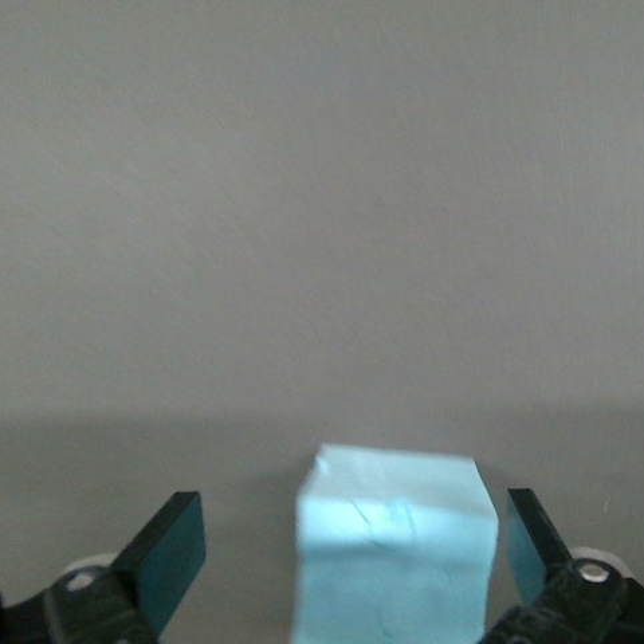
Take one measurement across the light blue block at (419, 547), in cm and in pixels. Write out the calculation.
Actual size: about 6.5 cm
Edges: (297, 544), (494, 550)
Apparent size = sqrt((494 - 297)^2 + (550 - 544)^2) = 197 px
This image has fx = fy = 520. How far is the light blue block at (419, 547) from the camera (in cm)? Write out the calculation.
Depth = focal length * actual size / apparent size = 520 * 6.5 / 197 = 17.2 cm
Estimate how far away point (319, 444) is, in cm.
21.2
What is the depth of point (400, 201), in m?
0.205
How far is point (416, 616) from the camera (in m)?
0.167
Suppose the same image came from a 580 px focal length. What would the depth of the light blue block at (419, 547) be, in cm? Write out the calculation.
Depth = focal length * actual size / apparent size = 580 * 6.5 / 197 = 19.1 cm
